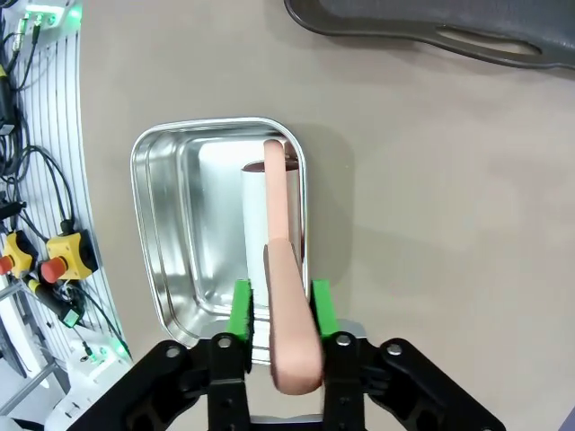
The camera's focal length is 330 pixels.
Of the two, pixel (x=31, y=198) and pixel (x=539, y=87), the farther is pixel (x=31, y=198).
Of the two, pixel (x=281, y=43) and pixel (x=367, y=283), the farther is pixel (x=367, y=283).
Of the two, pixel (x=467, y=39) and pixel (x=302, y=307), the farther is pixel (x=467, y=39).
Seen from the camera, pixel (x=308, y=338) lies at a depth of 4.1 in.
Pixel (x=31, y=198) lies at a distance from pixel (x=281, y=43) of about 24.7 in.
